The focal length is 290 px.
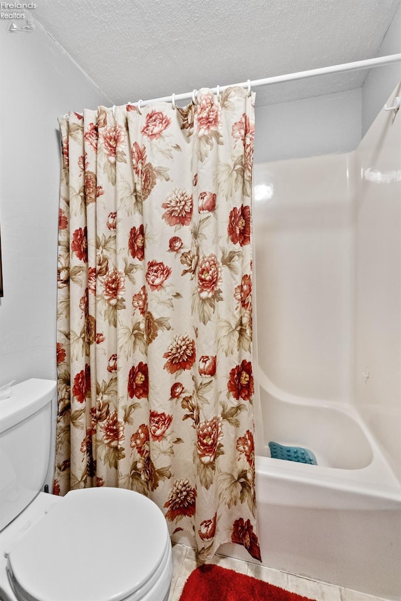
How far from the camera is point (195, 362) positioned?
127 cm

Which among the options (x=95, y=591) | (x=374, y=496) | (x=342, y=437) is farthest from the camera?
(x=342, y=437)

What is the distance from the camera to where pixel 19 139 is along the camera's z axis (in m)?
1.14

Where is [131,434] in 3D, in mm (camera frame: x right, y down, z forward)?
(-320, 621, 1340)

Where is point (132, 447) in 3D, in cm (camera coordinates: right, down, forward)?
(-31, 68, 134)

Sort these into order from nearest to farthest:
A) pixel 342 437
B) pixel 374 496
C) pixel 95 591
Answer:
pixel 95 591 < pixel 374 496 < pixel 342 437

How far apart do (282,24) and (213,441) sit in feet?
5.88

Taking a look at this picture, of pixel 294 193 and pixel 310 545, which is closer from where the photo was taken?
pixel 310 545

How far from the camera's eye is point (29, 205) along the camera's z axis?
3.93 ft

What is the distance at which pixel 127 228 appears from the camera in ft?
4.25

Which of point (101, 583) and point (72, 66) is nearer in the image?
point (101, 583)

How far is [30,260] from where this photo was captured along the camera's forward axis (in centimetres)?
121

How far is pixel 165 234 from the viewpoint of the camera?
126 cm

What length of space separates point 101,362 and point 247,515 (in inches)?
35.8

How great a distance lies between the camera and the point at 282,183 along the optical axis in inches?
74.6

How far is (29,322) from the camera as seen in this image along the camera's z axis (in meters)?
1.20

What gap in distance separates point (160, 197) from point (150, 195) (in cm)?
4

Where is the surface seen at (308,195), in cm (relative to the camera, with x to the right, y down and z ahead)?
(69, -68, 186)

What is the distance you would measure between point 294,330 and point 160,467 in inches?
46.0

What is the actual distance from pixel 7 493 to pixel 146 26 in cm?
185

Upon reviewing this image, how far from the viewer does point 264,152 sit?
6.43 feet

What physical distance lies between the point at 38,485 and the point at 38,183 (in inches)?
47.5
